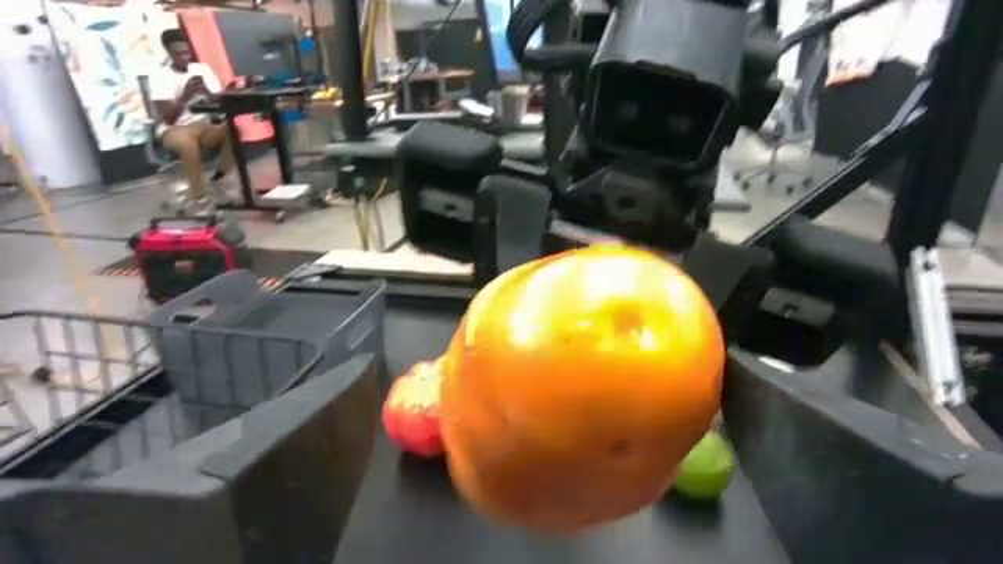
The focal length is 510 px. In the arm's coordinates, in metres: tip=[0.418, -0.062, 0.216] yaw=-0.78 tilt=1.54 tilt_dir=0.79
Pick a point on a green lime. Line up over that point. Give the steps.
Green lime: at (701, 480)
Spot straight below the gripper: below the image
Gap right in the image ≈ 0.125 m
Gap up in the image ≈ 0.175 m
Image right, in the arm's axes = (cos(yaw), sin(yaw)) = (cos(-0.78), sin(-0.78)) = (0.711, -0.703)
Image up, in the arm's axes = (-sin(yaw), cos(yaw)) = (0.703, 0.711)
Move = gap right × image right + gap up × image up = 0.125 × (0.711, -0.703) + 0.175 × (0.703, 0.711) = (0.212, 0.037) m
Target = tip + move = (0.418, -0.062) + (0.212, 0.037) = (0.630, -0.025) m
Length of the move = √(0.212² + 0.037²) = 0.215 m
Already lined up (within 0.02 m)? 0.215 ≥ 0.02, so no
